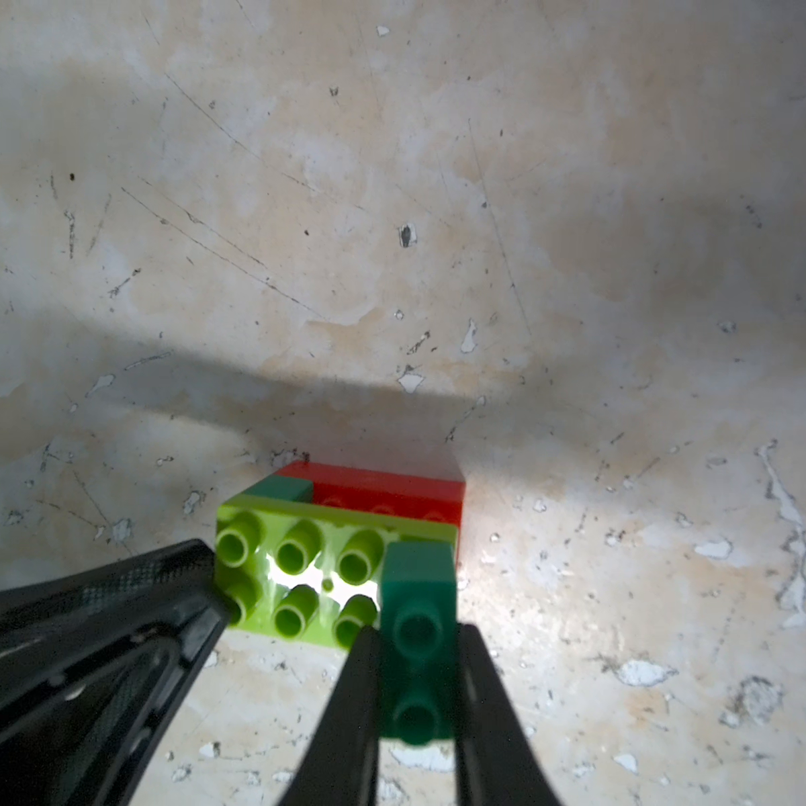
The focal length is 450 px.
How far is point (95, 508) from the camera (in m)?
0.180
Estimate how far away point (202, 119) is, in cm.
15.9
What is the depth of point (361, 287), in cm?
15.4
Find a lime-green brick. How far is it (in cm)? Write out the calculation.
Location: (284, 544)
Endpoints: (317, 643), (339, 509)
Apparent size = √((339 - 317)² + (643 - 509)²) = 136 px
Real size ≈ 3.2 cm
Depth = focal length × real size / apparent size = 450 × 3.2 / 136 = 10.6 cm
